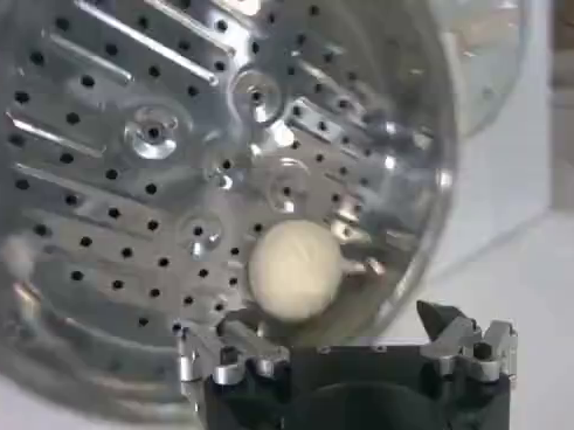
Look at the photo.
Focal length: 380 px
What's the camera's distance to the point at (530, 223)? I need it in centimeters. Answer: 62.2cm.
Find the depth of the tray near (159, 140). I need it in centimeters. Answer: 25.5cm.
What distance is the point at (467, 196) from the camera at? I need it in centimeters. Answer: 55.1cm.
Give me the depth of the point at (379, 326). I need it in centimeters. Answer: 26.4cm.
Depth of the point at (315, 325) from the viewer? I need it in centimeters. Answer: 27.8cm.
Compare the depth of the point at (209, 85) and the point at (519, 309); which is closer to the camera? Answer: The point at (209, 85).
